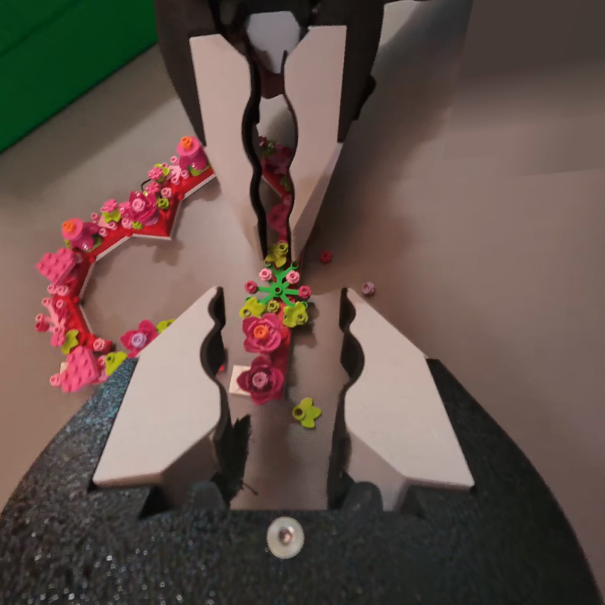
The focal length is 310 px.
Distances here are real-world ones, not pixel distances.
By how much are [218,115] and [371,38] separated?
0.070 meters

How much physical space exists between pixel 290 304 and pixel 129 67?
28.1cm

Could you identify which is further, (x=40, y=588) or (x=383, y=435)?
(x=383, y=435)

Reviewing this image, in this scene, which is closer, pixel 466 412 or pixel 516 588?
pixel 516 588

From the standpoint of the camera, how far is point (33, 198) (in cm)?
24.7

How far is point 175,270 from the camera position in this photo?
0.210 metres

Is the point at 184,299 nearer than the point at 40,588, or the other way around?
the point at 40,588

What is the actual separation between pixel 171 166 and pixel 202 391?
7.81 inches

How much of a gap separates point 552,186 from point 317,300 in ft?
0.506

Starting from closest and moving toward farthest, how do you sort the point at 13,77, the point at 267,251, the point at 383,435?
the point at 383,435
the point at 267,251
the point at 13,77

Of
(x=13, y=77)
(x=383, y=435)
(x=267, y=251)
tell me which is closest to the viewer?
(x=383, y=435)

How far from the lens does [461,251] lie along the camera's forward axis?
193mm

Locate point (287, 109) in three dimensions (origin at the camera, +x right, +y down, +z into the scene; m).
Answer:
(-0.013, -0.145, 0.245)

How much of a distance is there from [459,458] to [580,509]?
0.447 feet

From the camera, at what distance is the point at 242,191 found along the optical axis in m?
0.161

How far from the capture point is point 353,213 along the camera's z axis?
0.209 meters

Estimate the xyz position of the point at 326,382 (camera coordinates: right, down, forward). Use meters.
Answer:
(0.012, 0.046, 0.175)

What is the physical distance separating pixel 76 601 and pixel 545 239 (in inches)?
9.40

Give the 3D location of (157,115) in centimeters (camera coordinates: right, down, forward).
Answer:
(-12.2, -15.4, 26.1)

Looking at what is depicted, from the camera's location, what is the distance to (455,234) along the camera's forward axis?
0.645ft

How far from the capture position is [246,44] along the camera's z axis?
0.515 ft

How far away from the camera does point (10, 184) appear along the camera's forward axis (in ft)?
0.838

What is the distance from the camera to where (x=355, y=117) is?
160 millimetres
